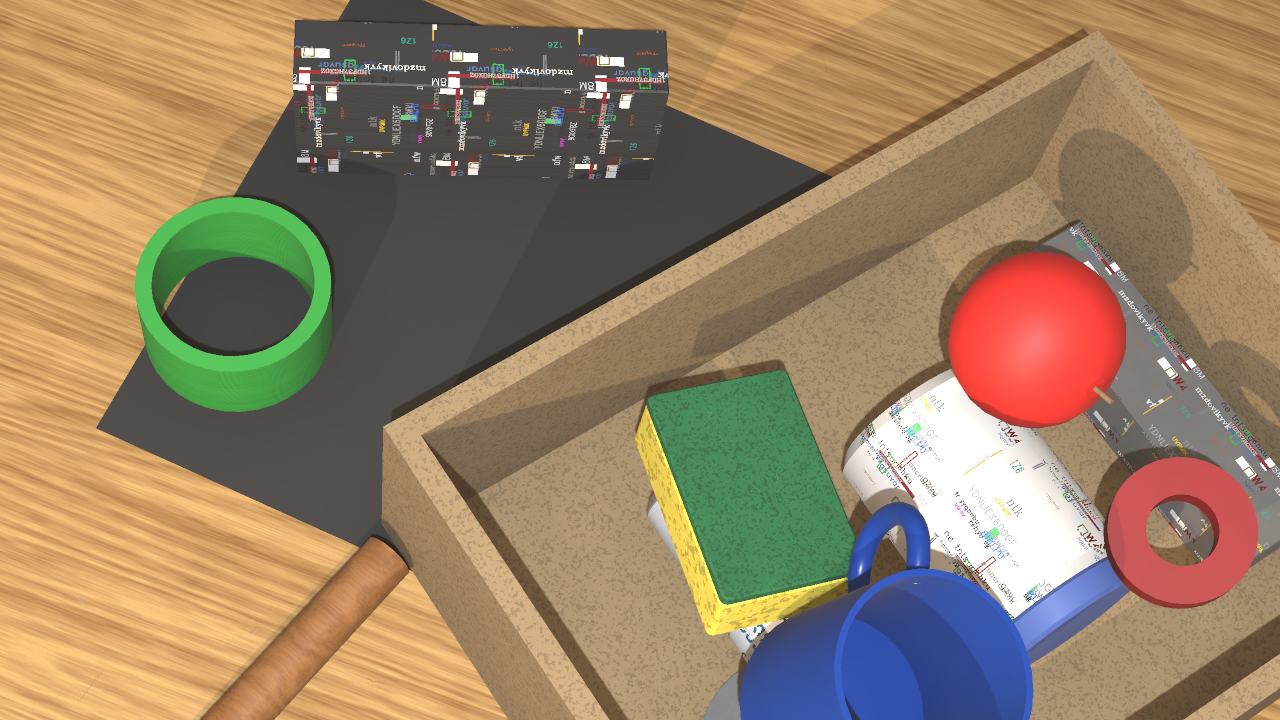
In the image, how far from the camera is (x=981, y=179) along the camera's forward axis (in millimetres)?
1176

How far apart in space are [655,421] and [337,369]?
18.6 cm

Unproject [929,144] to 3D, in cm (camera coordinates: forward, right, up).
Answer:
(109.0, 13.5, 10.0)

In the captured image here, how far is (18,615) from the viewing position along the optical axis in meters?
1.07

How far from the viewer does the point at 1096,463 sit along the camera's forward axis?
3.809 ft

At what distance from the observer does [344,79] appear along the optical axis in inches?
43.58

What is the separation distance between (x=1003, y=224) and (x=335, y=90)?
13.88 inches

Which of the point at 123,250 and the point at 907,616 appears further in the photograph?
the point at 123,250

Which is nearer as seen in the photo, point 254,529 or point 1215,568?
point 1215,568

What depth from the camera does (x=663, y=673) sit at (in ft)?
3.58

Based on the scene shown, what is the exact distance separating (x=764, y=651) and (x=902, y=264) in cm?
27.7

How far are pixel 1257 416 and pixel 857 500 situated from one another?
20.2 centimetres

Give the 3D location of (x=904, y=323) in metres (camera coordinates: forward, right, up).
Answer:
(1.182, 0.134, 0.018)

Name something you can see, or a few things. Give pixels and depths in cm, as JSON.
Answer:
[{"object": "box", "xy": [478, 100], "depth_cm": 112.4}]

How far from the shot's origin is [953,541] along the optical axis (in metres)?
1.06

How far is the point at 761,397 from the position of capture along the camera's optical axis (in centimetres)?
105.6

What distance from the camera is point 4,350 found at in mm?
1128

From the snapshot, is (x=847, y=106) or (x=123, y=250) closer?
(x=123, y=250)
